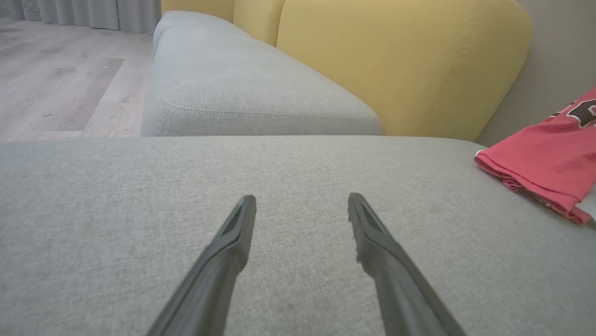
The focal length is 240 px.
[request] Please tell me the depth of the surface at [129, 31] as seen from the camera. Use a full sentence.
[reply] Along the camera's viewing axis, the surface at [129, 31] is 285 centimeters out.
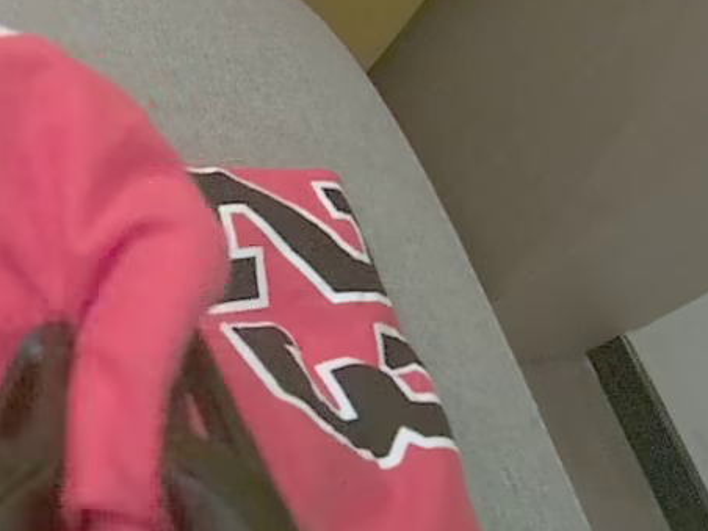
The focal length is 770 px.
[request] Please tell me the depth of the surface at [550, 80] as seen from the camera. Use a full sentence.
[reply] Along the camera's viewing axis, the surface at [550, 80] is 52 centimeters out.
